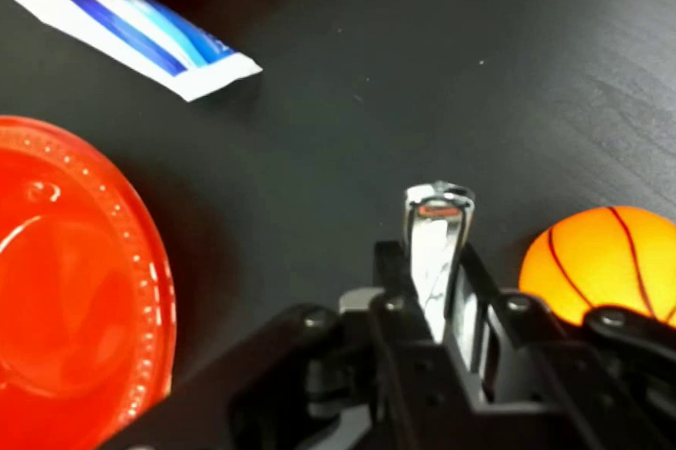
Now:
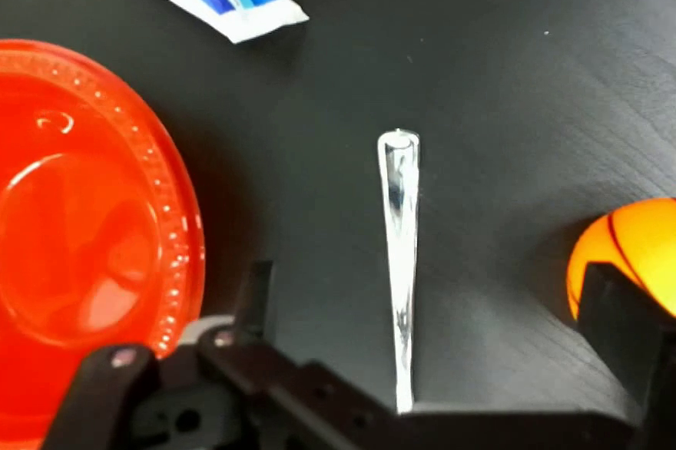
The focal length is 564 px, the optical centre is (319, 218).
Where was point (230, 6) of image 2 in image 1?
[183, 67]
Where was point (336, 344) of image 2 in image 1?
hidden
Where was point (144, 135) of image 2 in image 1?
[111, 193]
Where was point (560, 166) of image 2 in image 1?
[507, 185]
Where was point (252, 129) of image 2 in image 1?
[218, 176]
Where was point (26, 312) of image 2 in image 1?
[21, 368]
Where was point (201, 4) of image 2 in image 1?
[157, 68]
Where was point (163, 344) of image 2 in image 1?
[140, 388]
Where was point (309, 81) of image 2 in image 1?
[267, 127]
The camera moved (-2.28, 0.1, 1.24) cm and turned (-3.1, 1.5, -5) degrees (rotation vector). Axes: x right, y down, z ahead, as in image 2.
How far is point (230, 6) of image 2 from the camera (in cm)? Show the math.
Match in image 1: (183, 67)
Lens distortion: small
With the camera's turn undone = (183, 67) rotated by (3.1, -1.5, 5) degrees = (180, 20)
Disparity in x = 180 − 230 = -50 px
Pixels from centre = 180 − 319 = -139 px
Depth = (focal length × move right − pixels from centre × move ahead) ÷ disparity = (564 × (-2.28) − (-139) × 1.24) ÷ (-50) = (-1285.92 − (-172.36)) ÷ (-50) = -1113.56 ÷ (-50) = 22.3 cm
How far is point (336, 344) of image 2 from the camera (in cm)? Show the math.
Match in image 1: hidden, so can't triangulate
Estimated depth ≈ 25.5 cm
